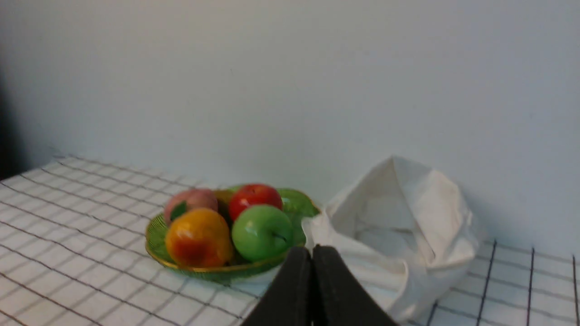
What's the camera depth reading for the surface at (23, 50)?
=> I'd estimate 0.943 m.
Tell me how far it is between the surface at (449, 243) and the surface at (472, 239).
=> Approximately 0.028 m.
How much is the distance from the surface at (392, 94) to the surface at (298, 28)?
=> It comes to 0.170 m.
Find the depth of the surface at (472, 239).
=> Looks like 0.476 m.
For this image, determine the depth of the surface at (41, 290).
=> It's 0.558 m away.
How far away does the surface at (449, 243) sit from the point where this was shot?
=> Roughly 0.474 m from the viewpoint.
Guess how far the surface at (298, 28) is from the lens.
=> Estimated at 0.610 m.
